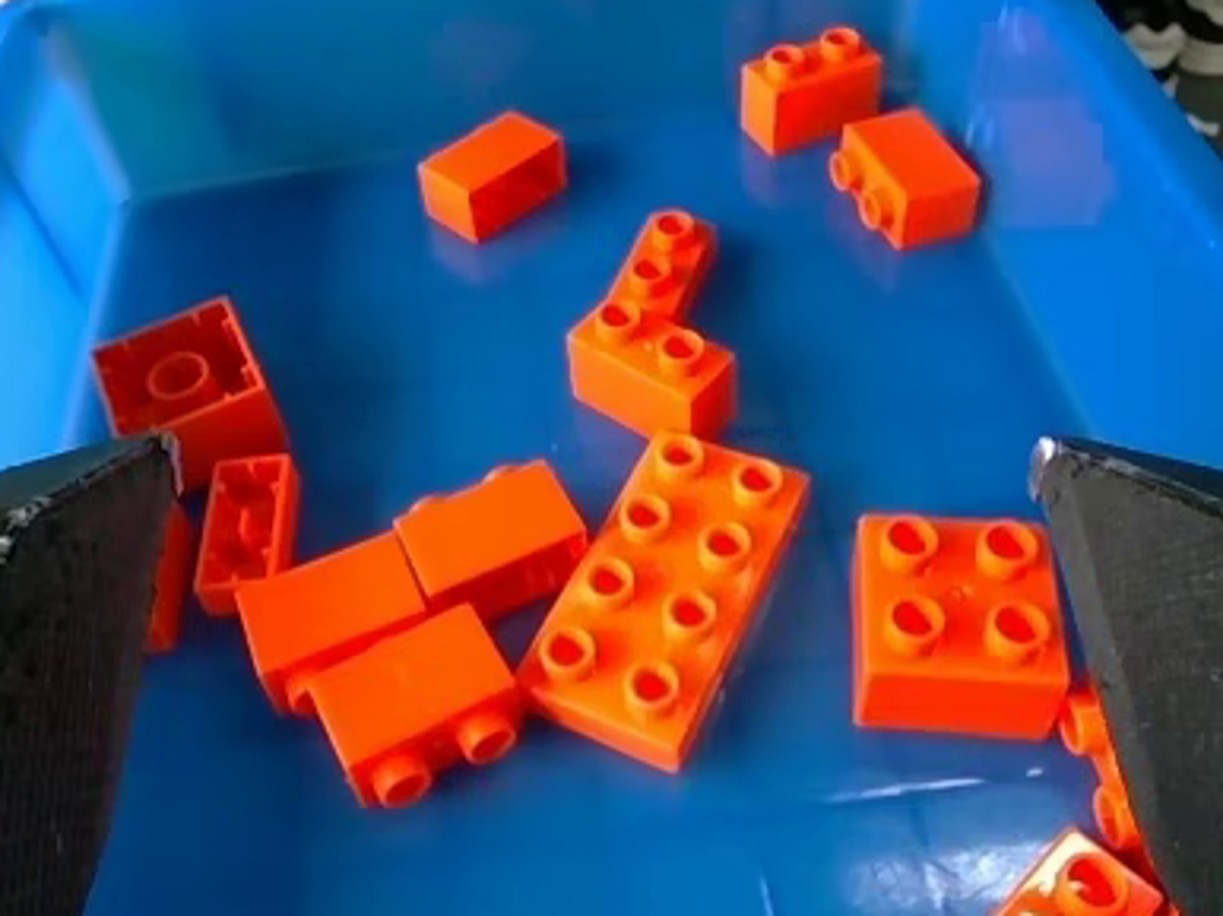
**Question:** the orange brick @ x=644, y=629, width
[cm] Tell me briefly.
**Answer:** A gripper closing on the orange brick @ x=644, y=629 needs an opening of about 2.9 cm.

